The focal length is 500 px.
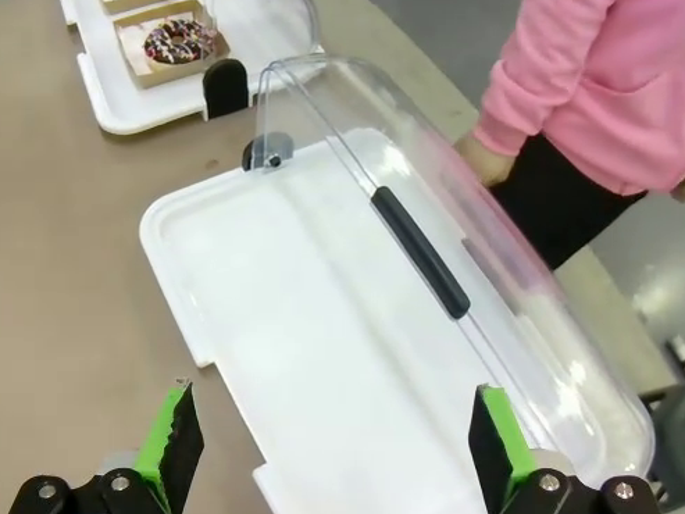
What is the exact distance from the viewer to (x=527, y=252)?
0.344m

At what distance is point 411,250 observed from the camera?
296 mm

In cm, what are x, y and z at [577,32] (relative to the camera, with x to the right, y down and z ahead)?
(23.8, -22.6, 43.5)

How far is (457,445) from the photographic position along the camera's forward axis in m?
0.433

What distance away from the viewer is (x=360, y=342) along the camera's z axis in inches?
18.53

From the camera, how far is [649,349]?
158.7 centimetres

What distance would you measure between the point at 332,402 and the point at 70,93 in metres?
0.513

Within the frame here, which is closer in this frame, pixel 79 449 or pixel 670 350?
pixel 79 449

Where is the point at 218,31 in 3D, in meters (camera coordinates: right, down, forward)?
(-0.164, -0.304, 0.616)

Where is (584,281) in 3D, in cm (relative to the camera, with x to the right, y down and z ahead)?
(87.5, 8.7, 167.7)

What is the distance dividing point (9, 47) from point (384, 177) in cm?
66.3

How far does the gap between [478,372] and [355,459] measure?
15.0 centimetres

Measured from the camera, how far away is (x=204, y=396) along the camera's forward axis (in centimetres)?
42.5

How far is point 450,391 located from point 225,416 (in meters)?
0.209

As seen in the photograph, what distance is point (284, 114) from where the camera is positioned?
1.502 ft

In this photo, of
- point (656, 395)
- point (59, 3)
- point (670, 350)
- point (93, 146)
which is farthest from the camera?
point (670, 350)

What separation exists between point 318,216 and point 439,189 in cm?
21.0

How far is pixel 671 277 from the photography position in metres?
1.776

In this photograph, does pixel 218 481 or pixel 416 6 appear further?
pixel 416 6

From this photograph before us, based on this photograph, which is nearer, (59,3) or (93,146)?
(93,146)

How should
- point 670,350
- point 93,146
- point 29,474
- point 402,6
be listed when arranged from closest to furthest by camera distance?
point 29,474
point 93,146
point 670,350
point 402,6

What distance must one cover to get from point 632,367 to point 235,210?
5.214 ft

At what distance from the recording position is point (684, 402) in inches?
41.88
